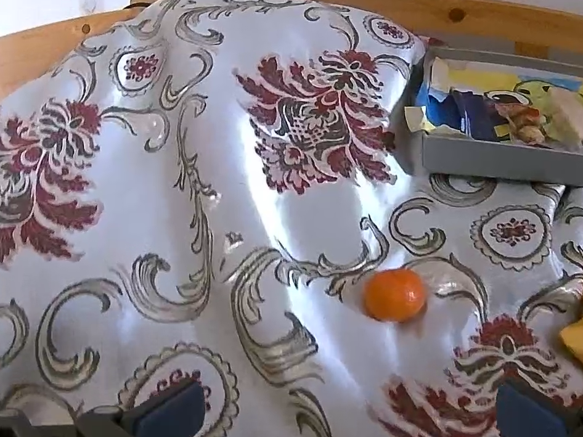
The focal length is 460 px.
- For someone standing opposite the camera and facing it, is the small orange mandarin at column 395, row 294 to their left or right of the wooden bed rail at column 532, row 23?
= right
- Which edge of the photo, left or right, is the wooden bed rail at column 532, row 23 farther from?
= left
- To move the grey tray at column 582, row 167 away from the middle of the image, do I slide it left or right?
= right
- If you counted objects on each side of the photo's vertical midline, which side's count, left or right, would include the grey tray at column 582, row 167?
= right
